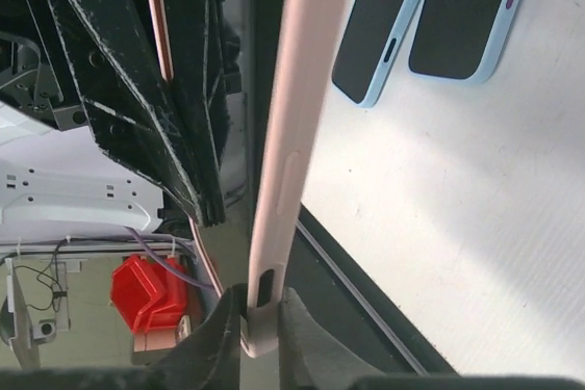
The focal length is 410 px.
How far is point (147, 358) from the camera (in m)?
1.075
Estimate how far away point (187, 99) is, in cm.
13.2
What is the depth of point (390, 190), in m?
0.342
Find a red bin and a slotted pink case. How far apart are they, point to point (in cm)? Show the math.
Red bin: at (150, 288), depth ~ 90.9 cm
Slotted pink case: at (285, 147), depth ~ 8.2 cm
Difference across the image ~ 28.6 cm
Depth difference = 90.9 - 8.2 = 82.7 cm
Total distance = sqrt(difference across the image**2 + depth difference**2) = sqrt(28.6**2 + 82.7**2) = 87.5 cm
